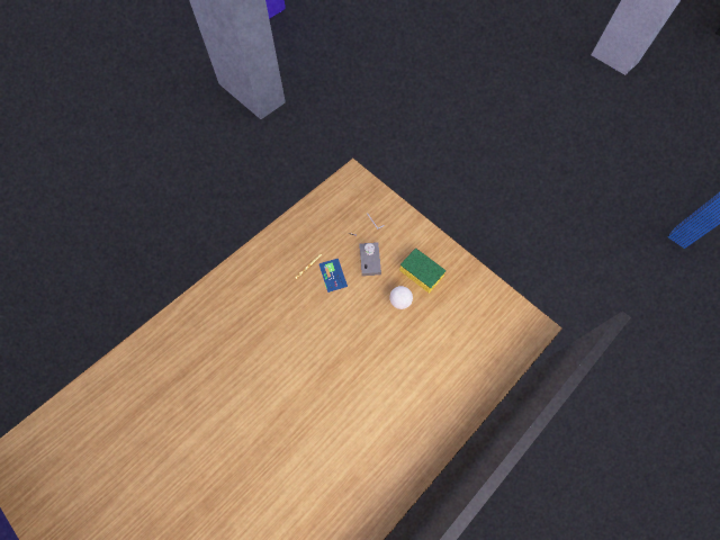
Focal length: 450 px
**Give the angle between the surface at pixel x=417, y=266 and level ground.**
0°

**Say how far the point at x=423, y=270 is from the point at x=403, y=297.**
0.099 m

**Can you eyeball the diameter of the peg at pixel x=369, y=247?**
0.025 m

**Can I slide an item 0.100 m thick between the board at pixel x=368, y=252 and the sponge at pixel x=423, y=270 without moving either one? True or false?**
false

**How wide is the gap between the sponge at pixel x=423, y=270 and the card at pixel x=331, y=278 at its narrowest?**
0.141 m

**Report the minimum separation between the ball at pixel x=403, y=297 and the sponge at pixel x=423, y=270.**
0.037 m

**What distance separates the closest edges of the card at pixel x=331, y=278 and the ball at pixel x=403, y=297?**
0.115 m

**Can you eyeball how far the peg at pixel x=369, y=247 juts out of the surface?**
0.018 m

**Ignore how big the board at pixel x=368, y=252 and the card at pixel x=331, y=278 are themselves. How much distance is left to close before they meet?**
0.043 m

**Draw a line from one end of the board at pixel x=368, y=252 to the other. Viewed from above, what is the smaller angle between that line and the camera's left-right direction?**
86°

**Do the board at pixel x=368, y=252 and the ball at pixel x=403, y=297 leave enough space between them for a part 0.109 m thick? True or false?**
false

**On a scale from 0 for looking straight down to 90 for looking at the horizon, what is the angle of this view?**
25°

